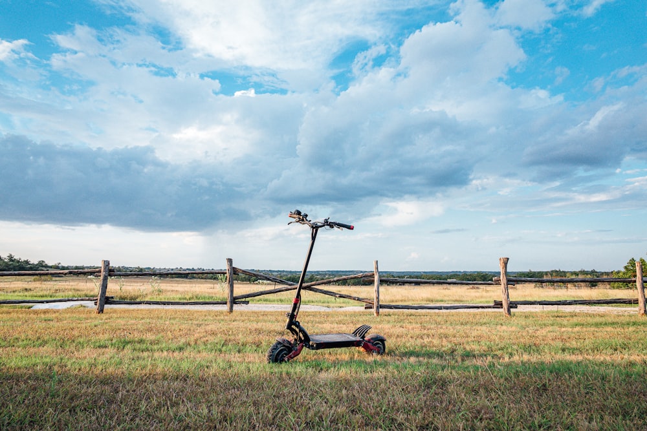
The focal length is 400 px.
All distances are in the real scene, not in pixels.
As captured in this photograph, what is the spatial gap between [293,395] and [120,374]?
87.7 inches

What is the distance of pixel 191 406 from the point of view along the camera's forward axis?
370 centimetres

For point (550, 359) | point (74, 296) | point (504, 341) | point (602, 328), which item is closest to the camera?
point (550, 359)

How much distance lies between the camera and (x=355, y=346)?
6.59 metres

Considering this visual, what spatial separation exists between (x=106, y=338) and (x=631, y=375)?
8325mm

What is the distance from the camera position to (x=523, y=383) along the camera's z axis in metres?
4.36

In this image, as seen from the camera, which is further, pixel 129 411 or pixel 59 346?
pixel 59 346

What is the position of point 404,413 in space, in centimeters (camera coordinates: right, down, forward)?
(73, 177, 355)

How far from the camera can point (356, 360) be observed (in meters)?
5.87

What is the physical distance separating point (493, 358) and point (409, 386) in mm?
2575

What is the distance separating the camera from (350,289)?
109 feet

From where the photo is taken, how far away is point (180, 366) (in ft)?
17.0

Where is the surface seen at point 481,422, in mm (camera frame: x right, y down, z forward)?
(1355, 1773, 3398)

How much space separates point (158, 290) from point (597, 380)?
2668 centimetres

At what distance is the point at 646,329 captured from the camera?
9.80 m

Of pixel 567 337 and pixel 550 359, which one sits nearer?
pixel 550 359

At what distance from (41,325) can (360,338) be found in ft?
24.6

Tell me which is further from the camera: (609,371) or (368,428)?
(609,371)

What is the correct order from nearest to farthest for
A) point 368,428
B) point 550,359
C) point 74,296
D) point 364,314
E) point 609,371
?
point 368,428, point 609,371, point 550,359, point 364,314, point 74,296

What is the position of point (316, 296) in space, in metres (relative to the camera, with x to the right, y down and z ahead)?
(-0.51, 6.13, 30.08)

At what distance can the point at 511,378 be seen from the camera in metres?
4.54

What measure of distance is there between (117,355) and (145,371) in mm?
1466

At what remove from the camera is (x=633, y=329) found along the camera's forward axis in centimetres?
963
